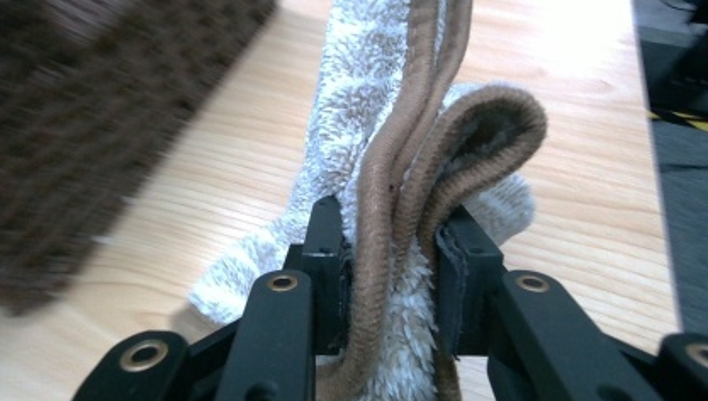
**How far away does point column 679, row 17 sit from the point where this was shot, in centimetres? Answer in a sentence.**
Point column 679, row 17 lies at roughly 139.4 cm from the camera.

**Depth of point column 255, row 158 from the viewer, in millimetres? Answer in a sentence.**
The range from the camera to point column 255, row 158 is 213 mm.

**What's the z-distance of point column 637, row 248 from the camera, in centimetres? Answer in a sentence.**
From the viewpoint of this photo, point column 637, row 248 is 18.5 cm away.

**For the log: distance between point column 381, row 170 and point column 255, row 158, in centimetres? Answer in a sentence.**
The segment joining point column 381, row 170 and point column 255, row 158 has a length of 14.6 cm.

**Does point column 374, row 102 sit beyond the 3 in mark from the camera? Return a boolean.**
True

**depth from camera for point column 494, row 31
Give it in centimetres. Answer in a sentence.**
Seen from the camera, point column 494, row 31 lies at a depth of 27.5 cm.

